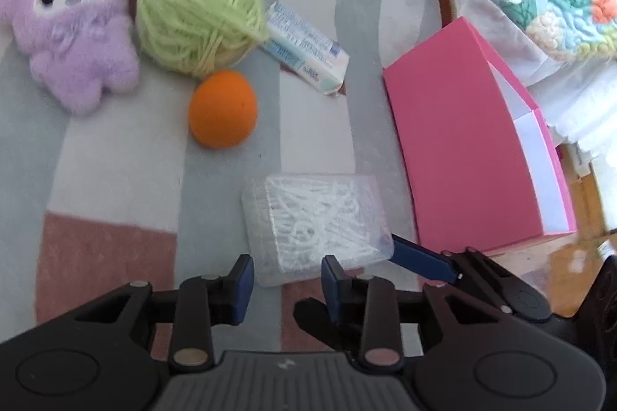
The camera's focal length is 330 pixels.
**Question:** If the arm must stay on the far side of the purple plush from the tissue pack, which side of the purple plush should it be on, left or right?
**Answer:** left

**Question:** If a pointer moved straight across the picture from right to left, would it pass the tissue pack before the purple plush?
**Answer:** yes

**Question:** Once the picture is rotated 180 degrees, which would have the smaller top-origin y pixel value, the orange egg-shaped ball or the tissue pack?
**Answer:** the orange egg-shaped ball

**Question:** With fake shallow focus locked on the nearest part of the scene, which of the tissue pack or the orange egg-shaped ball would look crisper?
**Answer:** the orange egg-shaped ball

